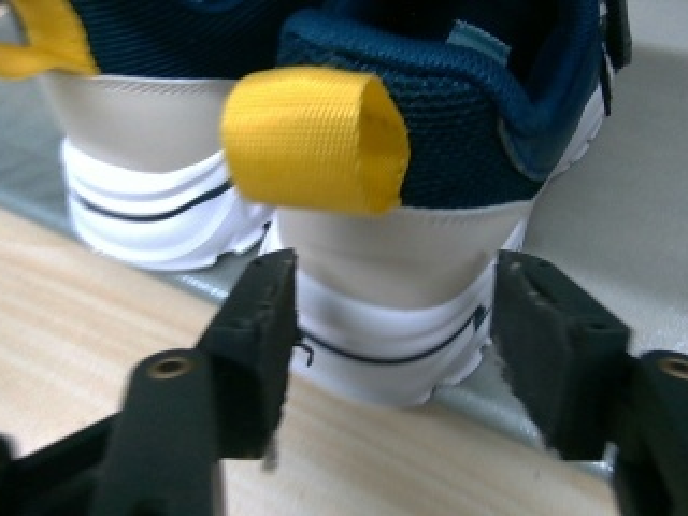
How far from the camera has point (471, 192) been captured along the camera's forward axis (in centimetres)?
10.0

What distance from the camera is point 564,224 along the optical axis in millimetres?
172

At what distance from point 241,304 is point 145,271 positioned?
11.7cm

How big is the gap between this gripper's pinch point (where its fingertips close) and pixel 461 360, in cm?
4.5

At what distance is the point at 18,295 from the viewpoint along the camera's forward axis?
183mm

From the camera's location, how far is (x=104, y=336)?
0.172 meters

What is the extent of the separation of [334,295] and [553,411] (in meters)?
0.058

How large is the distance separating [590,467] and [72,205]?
19.0 centimetres

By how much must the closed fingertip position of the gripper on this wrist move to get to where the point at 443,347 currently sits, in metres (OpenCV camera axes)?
(0.016, 0.018, 0.016)

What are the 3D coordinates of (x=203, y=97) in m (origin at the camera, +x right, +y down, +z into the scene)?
(-0.040, -0.045, 0.133)

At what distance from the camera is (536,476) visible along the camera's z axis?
13.9 cm

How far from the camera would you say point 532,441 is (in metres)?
0.140

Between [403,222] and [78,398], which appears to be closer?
[403,222]

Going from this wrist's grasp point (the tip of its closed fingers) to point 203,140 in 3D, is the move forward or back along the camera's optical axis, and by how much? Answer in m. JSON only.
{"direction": "forward", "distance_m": 0.031}

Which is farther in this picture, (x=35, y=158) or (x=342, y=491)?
(x=35, y=158)

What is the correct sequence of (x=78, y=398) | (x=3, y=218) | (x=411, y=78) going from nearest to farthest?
(x=411, y=78)
(x=78, y=398)
(x=3, y=218)

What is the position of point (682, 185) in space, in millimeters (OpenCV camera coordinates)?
(130, -28, 175)

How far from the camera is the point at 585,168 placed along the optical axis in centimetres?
18.2

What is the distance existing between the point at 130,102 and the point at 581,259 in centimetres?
15.4

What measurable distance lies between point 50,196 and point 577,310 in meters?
0.203

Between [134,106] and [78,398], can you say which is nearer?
[134,106]

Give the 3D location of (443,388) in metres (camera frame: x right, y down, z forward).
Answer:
(0.032, 0.041, 0.147)

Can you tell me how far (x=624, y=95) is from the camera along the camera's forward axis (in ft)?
0.649

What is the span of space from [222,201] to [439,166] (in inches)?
3.39

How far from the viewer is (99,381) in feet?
0.540

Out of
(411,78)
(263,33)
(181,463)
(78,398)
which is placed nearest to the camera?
(181,463)

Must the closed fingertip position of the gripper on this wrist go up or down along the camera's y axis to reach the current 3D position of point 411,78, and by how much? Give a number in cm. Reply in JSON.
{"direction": "up", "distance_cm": 4.0}
